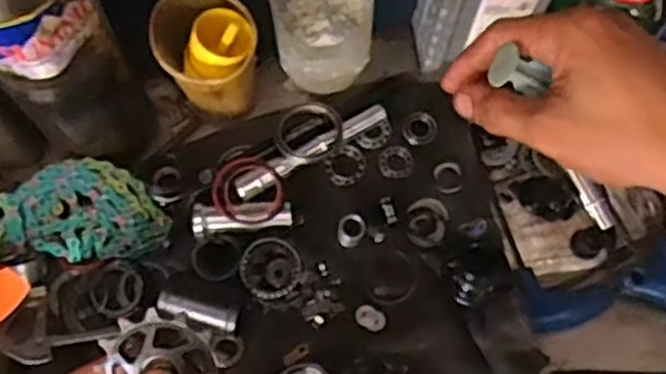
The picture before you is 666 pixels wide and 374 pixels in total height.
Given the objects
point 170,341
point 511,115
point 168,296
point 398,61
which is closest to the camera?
point 170,341

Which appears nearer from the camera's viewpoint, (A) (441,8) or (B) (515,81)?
(B) (515,81)

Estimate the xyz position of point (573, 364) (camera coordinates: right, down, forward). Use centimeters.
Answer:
(16.6, 12.2, 52.7)

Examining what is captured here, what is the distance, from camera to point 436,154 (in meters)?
0.589

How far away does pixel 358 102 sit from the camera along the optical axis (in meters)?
0.608

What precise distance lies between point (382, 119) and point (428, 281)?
0.127 m

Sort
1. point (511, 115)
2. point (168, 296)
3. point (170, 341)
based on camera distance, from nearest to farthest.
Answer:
point (170, 341) < point (511, 115) < point (168, 296)

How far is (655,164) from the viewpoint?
34.3 cm

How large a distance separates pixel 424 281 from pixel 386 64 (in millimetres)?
188

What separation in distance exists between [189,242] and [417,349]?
17.6 cm

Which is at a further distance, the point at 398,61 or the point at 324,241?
the point at 398,61

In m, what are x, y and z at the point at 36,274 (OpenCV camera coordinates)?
(-0.206, 0.060, 0.541)

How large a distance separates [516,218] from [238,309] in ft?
0.708

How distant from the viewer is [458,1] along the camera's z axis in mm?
517

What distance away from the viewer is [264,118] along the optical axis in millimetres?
617

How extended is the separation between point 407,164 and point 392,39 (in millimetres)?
116

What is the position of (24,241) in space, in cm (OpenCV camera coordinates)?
(-21.2, 3.7, 53.6)

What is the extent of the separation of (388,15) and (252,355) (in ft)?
0.959

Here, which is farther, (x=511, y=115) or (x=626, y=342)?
(x=626, y=342)

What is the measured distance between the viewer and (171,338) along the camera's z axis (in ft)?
1.017

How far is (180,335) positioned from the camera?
1.021ft

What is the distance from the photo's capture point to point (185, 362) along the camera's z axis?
0.313 m

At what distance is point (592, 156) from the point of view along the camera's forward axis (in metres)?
0.360
